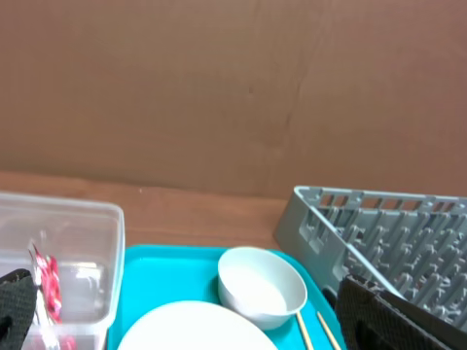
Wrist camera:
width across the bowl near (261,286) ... 11.7 centimetres.
